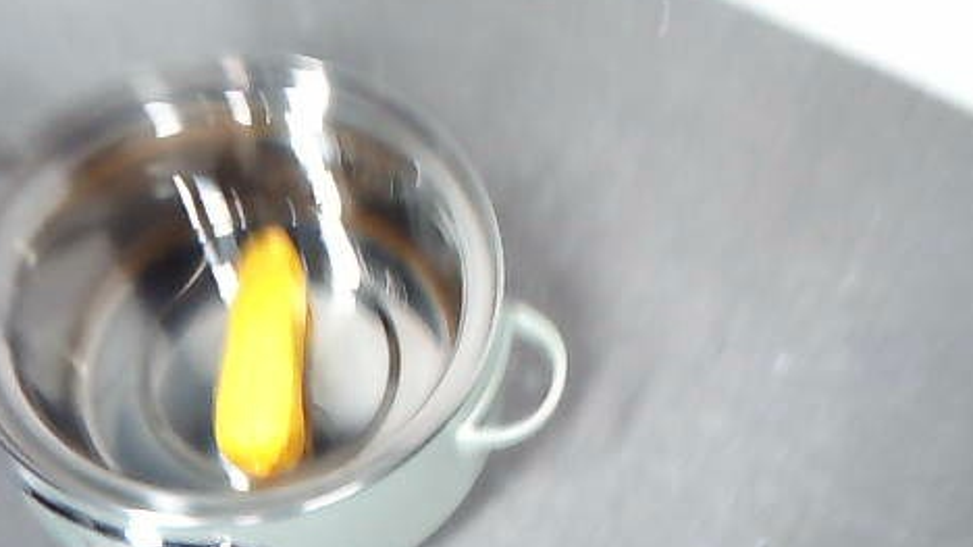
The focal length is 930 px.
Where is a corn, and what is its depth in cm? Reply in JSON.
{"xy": [267, 354], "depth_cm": 46.5}
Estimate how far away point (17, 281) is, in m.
0.426
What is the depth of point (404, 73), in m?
0.654
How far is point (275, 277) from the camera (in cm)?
48.4
